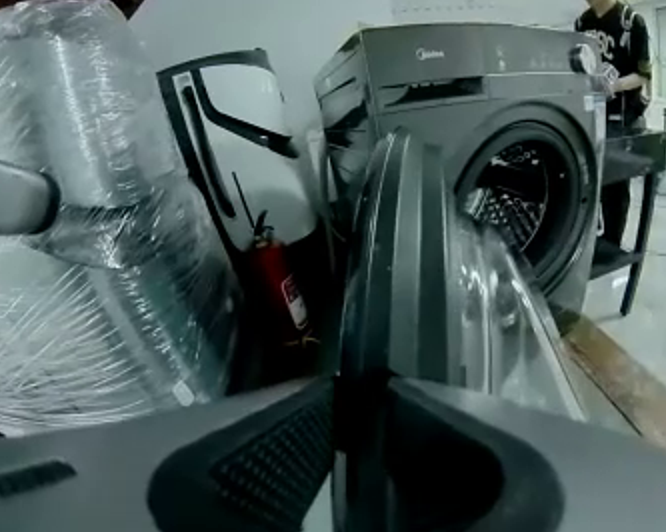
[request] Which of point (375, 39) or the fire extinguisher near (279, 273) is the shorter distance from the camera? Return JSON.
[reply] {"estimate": "point (375, 39)"}
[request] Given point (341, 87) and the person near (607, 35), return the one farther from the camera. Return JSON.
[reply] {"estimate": "person near (607, 35)"}
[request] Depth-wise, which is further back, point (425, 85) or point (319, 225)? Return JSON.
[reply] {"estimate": "point (319, 225)"}
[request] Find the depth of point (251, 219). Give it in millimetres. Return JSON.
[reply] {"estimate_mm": 1186}
